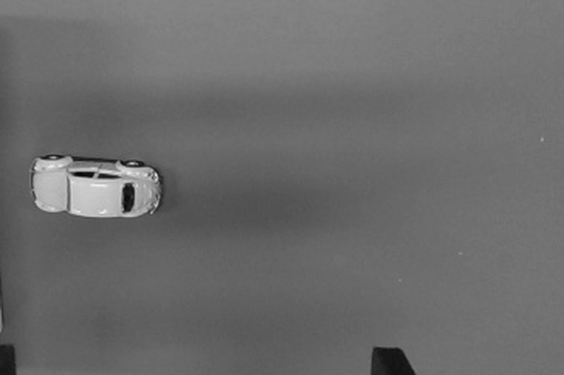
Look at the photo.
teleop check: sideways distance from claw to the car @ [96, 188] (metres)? 0.103 left
